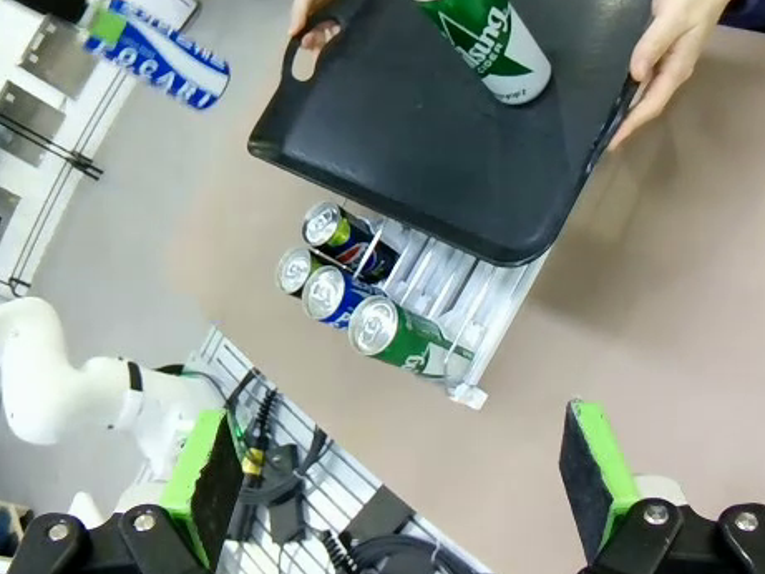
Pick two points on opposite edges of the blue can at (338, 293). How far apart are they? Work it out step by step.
Physical size ≈ 5.0 cm
Endpoints: (322, 322), (350, 274)
Apparent size = √((350 - 322)² + (322 - 274)²) = 56 px
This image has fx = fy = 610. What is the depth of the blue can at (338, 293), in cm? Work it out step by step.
Depth = focal length × physical size / apparent size = 610 × 5.0 / 56 = 54.5 cm
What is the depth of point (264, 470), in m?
0.88
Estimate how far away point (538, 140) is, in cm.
46.3
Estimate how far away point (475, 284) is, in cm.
61.8
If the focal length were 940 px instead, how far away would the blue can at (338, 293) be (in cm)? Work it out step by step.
Depth = focal length × physical size / apparent size = 940 × 5.0 / 56 = 83.9 cm
